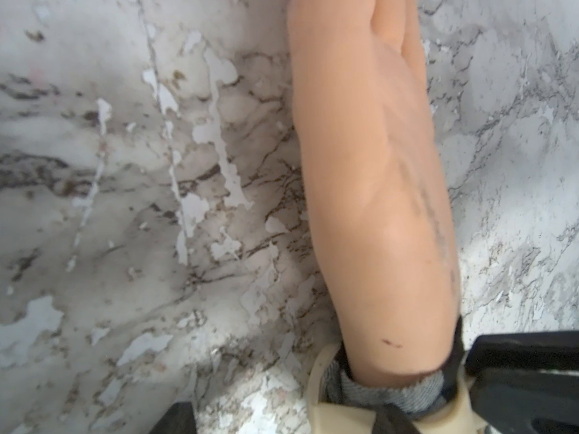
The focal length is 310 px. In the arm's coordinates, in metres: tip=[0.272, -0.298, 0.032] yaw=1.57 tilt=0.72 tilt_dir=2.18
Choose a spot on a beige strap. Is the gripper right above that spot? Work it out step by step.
Beige strap: pixel (344, 422)
Spot straight below the gripper: (247, 385)
Offset right in the image ≈ 0.021 m
Offset up in the image ≈ -0.008 m
Image right, in the arm's axes = (cos(yaw), sin(yaw)) = (cos(1.57), sin(1.57)) = (0.001, 1.000)
Image up, in the arm's axes = (-sin(yaw), cos(yaw)) = (-1.000, 0.001)
Move = offset right * image right + offset up * image up = 0.021 * (0.001, 1.000) + (-0.008) * (-1.000, 0.001) = (0.008, 0.021) m
Target = tip + move = (0.272, -0.298) + (0.008, 0.021) = (0.280, -0.277) m
Length of the move = sqrt(0.008^2 + 0.021^2) = 0.022 m
Lined up (within 0.02 m)? 0.022 >= 0.02, so no
